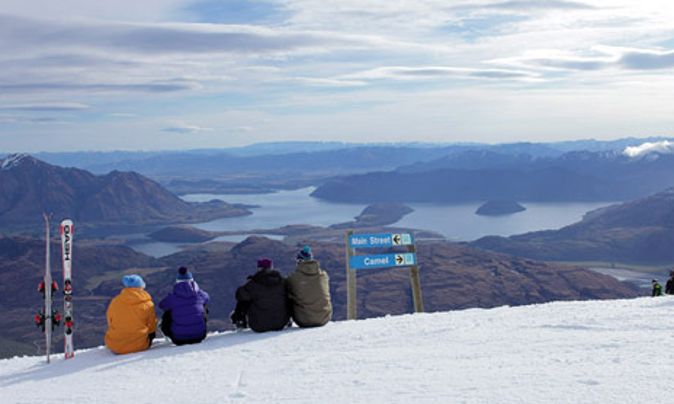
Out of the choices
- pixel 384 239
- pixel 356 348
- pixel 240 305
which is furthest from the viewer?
pixel 384 239

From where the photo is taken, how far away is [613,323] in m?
8.84

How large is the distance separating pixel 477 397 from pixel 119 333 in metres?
6.52

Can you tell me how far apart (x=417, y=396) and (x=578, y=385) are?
1615 mm

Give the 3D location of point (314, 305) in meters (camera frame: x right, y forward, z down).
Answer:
(-0.41, 10.97, 1.89)

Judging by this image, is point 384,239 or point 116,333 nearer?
point 116,333

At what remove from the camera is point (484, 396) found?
597cm

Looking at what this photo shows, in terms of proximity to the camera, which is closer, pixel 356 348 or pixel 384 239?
pixel 356 348

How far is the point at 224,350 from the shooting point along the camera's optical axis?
31.5 feet

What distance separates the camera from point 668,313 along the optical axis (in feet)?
30.1

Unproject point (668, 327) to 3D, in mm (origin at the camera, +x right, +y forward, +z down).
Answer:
(4590, 8176, 1742)

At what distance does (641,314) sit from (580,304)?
6.64 feet

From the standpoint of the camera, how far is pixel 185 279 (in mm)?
10300

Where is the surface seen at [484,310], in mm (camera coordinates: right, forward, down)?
(2943, 11925, 2165)

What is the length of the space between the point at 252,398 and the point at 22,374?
5.00 meters

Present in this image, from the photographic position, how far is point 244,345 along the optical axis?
391 inches

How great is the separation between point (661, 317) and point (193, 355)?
7150mm

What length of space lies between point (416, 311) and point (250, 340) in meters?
4.69

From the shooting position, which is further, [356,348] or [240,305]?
[240,305]

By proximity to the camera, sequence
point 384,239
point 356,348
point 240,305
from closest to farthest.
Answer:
1. point 356,348
2. point 240,305
3. point 384,239

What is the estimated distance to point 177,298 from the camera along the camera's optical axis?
10348 millimetres

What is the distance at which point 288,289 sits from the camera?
1102 cm

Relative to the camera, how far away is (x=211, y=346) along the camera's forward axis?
1008cm
